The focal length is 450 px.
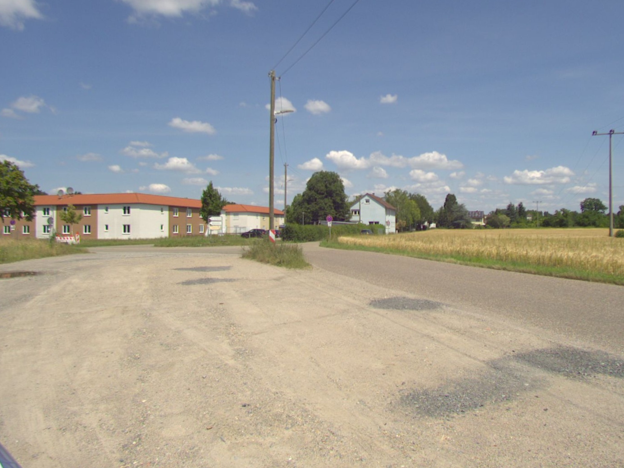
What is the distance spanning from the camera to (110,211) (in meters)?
71.9

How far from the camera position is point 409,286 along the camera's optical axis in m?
10.6

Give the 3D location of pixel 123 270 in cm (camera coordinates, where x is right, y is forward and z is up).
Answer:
(-742, 1841, -137)

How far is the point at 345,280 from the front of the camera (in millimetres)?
12429

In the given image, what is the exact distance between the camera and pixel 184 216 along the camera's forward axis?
81.7m

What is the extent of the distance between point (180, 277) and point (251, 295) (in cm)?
488

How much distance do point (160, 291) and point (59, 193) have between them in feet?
250

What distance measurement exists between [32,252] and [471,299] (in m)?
30.1

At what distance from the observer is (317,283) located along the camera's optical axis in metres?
12.0

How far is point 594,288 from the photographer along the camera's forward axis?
9334mm

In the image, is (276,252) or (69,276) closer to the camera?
(69,276)

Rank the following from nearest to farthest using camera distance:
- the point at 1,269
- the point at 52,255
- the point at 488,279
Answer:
the point at 488,279 < the point at 1,269 < the point at 52,255

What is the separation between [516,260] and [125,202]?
67191mm

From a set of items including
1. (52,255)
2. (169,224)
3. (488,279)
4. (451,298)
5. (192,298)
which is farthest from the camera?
(169,224)

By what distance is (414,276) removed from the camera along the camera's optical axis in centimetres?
1241

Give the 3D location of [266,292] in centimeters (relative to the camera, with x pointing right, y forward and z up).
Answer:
(-105, 1080, -134)

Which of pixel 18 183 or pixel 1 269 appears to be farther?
pixel 18 183

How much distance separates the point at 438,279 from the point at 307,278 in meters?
3.84

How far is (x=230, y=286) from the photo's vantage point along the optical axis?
11.9 m

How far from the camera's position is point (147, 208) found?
2837 inches

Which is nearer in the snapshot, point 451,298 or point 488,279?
point 451,298

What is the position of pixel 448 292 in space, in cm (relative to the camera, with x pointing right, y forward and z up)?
(288, 932, -119)

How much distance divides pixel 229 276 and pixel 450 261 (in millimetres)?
8109
